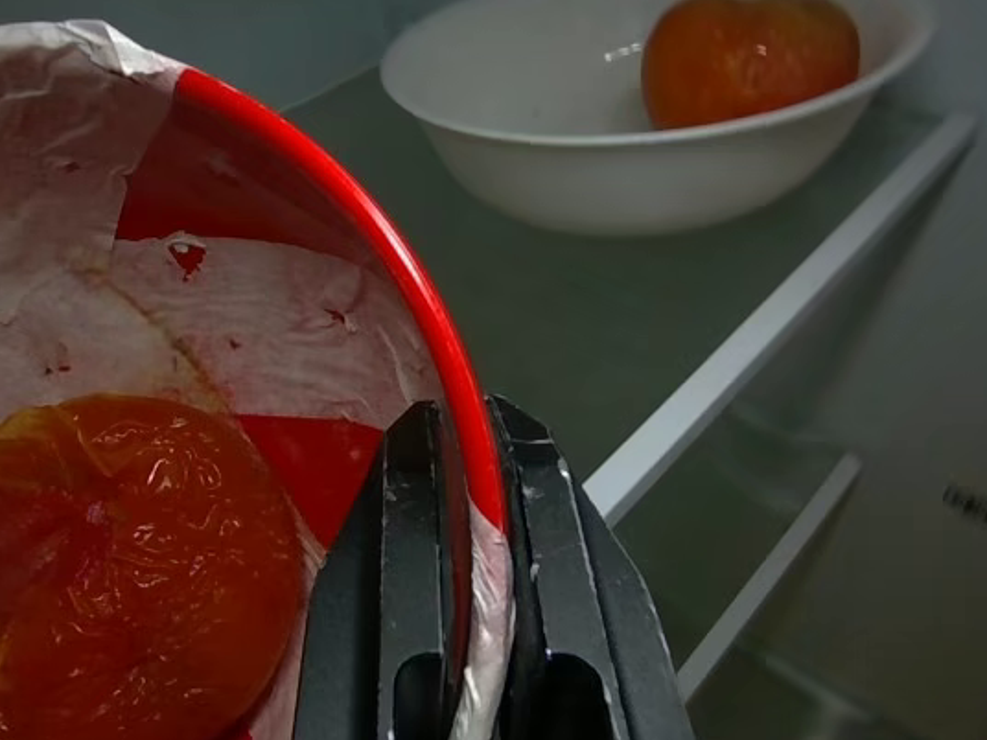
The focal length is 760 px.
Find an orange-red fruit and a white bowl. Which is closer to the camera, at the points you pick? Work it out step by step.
Orange-red fruit: at (91, 584), depth: about 11.4 cm
White bowl: at (588, 179), depth: about 21.7 cm
Depths: 11.4 < 21.7
Closer: orange-red fruit
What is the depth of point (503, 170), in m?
0.23
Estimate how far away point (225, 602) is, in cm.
11.6
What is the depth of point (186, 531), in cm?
11.9
